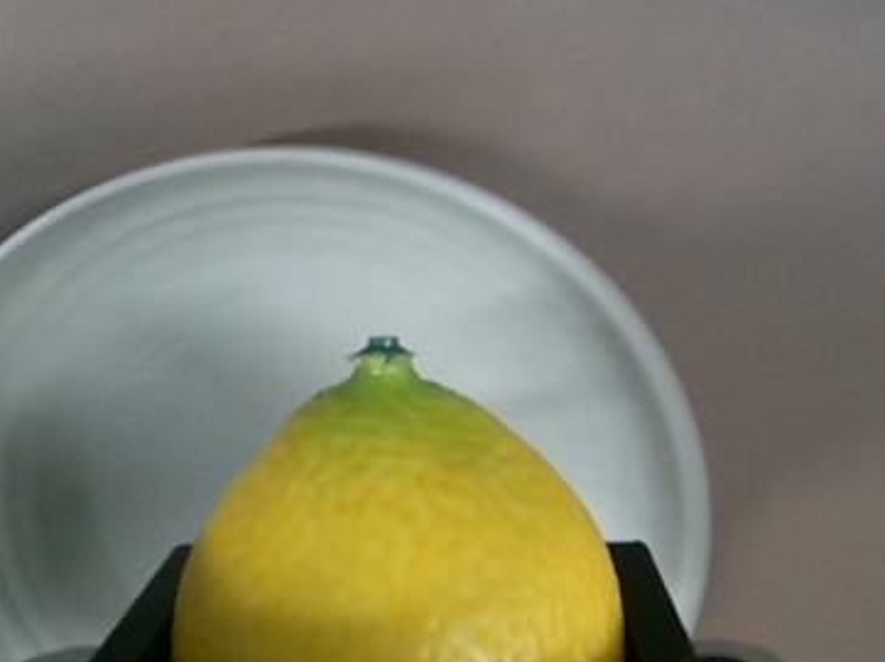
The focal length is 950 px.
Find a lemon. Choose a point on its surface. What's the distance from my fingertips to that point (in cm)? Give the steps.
Where the fingertips would meet: pixel (412, 575), depth ≈ 16.4 cm
Lemon: pixel (398, 579), depth ≈ 10.9 cm
Ahead = object depth − fingertip depth = 10.9 − 16.4 = -5.5 cm
Right of the fingertips ≈ 0.2 cm
Down from the fingertips ≈ -2.0 cm
Total distance = √(ahead² + right² + down²) = √((-5.5)² + 0.2² + (-2.0)²) = 5.9 cm
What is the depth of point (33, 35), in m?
0.215
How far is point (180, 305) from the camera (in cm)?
21.9
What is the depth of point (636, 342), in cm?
22.5
